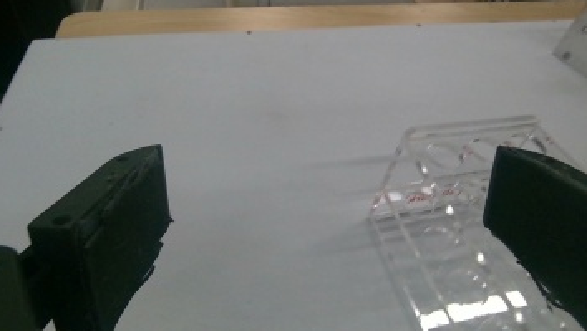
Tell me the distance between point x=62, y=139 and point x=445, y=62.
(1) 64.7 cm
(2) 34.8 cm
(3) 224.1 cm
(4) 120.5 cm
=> 2
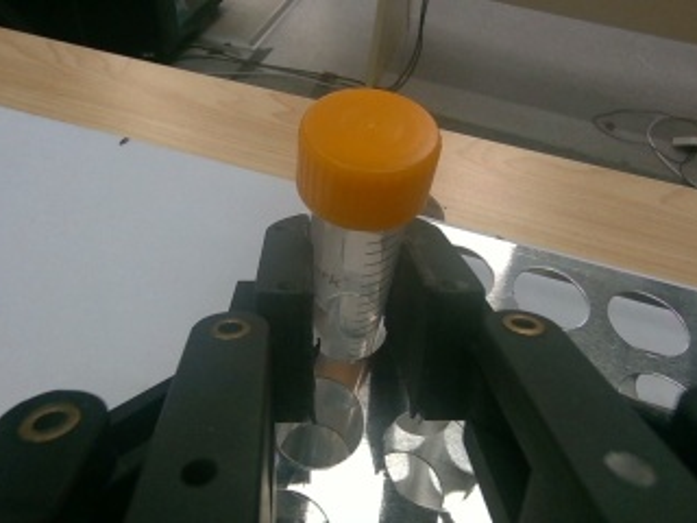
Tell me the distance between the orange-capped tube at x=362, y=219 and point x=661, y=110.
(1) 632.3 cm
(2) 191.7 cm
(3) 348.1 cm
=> 2
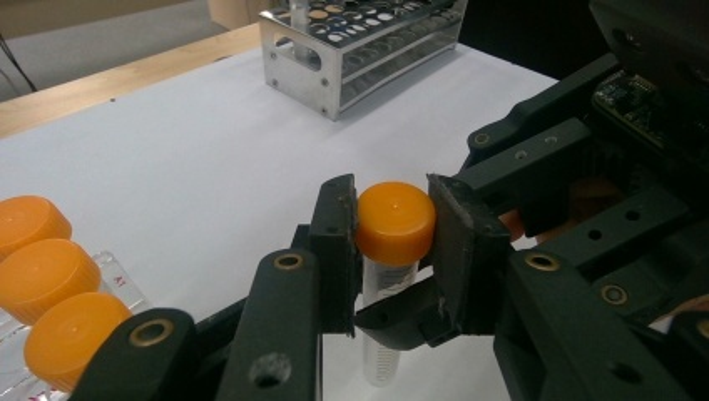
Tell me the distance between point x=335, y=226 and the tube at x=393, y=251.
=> 2.1 cm.
